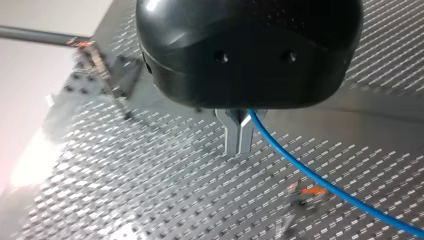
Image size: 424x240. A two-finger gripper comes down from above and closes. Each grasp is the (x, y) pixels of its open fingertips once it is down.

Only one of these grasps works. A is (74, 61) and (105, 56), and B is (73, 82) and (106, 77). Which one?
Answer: A

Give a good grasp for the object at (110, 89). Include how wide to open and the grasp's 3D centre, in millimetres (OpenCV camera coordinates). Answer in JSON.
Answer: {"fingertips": [[76, 64], [103, 54]], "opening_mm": 38, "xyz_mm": [-178, -96, 438]}

